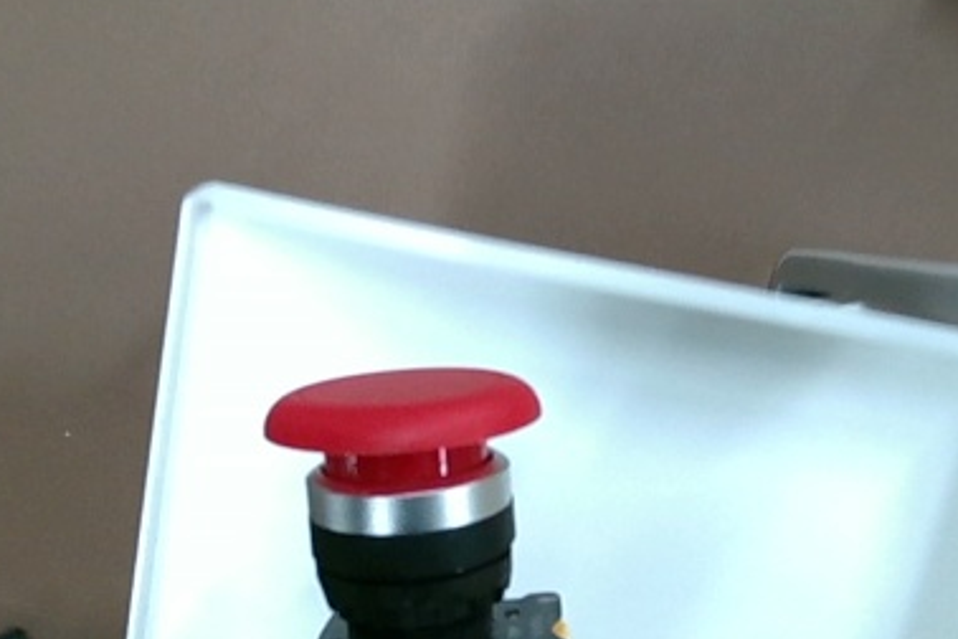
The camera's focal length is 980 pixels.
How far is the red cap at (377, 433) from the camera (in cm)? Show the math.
Physical span ≈ 3.7 cm
Endpoints: (281, 445), (538, 415)
Apparent span = √((538 - 281)² + (445 - 415)²) = 259 px
Depth = focal length · physical span / apparent span = 980 · 3.7 / 259 = 14.0 cm
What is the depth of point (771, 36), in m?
0.377
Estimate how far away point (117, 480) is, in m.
0.415
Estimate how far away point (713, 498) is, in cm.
27.8
